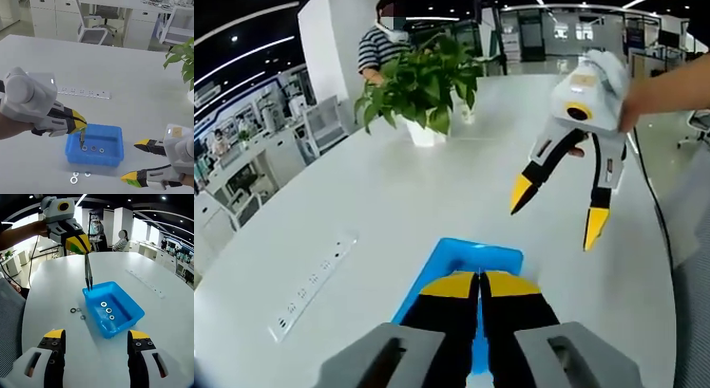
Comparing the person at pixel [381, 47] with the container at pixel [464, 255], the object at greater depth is the person.
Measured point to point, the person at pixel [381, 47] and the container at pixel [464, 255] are 142.4 cm apart.
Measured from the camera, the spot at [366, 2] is 225.7 cm away.
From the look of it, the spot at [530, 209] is 39.9 cm from the camera.
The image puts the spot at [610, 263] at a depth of 26.3 cm.
